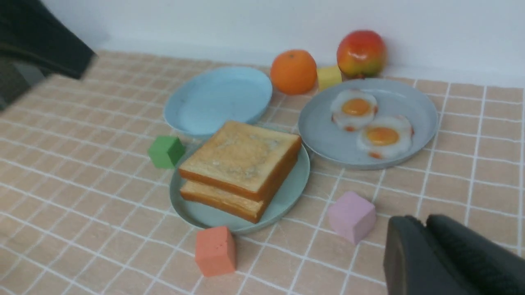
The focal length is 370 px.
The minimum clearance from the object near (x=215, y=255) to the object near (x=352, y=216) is 106 millimetres.
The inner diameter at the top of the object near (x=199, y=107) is 180 millimetres.
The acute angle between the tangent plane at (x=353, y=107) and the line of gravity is 85°.
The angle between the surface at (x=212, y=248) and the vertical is 90°.
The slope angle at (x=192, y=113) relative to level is 3°.
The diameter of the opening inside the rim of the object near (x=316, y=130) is 180 millimetres.
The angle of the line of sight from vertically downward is 50°.
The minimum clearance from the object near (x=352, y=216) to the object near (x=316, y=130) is 60 millimetres.
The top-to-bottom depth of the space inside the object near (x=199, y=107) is 17 millimetres.
